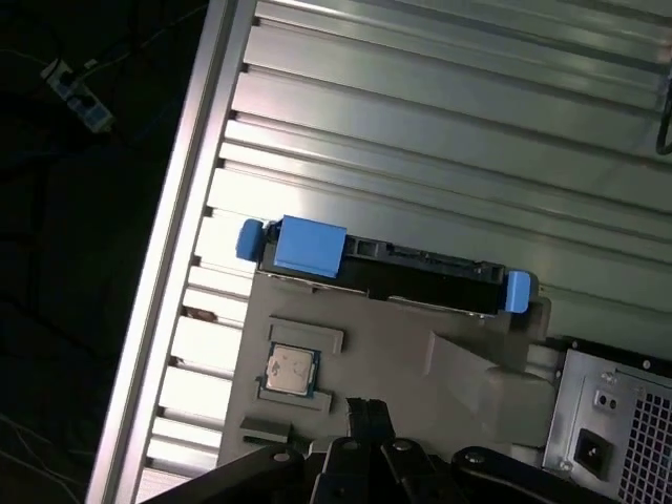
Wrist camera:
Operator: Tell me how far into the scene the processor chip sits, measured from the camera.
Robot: Close to 12.0 inches.
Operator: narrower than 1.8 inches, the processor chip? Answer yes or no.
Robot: Yes
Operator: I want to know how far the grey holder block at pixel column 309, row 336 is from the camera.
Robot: Close to 12.1 inches.
